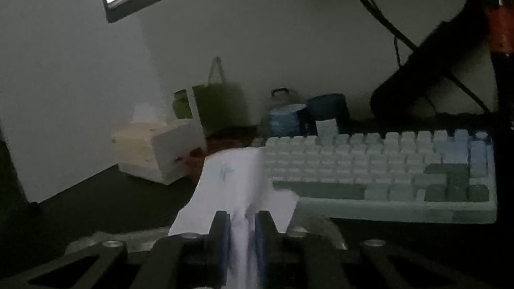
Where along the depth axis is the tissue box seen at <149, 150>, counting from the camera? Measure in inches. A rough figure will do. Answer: Approximately 20 in.
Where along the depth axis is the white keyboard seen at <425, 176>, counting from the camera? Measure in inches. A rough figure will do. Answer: Approximately 11 in.
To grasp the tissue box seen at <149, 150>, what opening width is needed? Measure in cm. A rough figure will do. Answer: Approximately 9 cm.
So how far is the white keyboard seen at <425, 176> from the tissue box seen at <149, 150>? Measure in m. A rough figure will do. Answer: Approximately 0.36 m.
